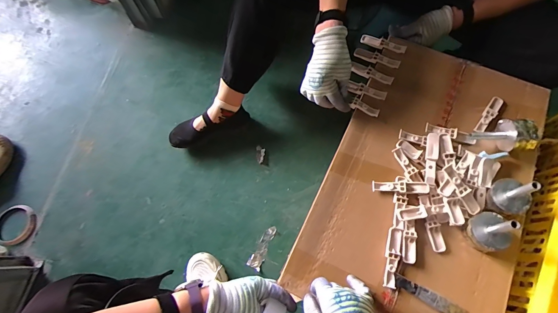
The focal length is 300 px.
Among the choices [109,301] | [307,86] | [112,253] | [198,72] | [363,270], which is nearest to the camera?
[109,301]

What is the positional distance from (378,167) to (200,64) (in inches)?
31.05

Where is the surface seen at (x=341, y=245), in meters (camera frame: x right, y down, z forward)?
(0.113, 0.159, 0.530)

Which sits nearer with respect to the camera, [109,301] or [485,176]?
[109,301]

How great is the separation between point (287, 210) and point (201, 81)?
56.1 cm

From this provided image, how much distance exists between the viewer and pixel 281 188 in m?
0.922

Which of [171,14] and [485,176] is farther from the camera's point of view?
[171,14]

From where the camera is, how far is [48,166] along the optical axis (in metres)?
1.072

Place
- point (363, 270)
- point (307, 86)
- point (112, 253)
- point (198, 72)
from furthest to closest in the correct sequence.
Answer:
point (198, 72)
point (112, 253)
point (307, 86)
point (363, 270)

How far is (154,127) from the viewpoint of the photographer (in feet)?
3.249

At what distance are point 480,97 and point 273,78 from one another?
614mm

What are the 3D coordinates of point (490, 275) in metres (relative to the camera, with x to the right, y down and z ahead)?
(0.363, 0.205, 0.499)

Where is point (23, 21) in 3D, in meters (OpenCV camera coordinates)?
(-1.227, -0.650, 1.447)

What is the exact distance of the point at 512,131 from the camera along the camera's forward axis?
1.751 ft

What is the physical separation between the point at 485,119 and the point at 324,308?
1.594 ft

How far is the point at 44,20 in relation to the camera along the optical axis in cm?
123.1

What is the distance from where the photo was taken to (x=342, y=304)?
415mm

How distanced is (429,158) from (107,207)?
3.141ft

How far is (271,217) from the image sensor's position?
0.894 metres

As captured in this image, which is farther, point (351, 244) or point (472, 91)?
point (472, 91)

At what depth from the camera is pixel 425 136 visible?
0.577m

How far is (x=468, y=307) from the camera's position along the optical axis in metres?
0.488

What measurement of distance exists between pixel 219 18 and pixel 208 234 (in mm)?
1086
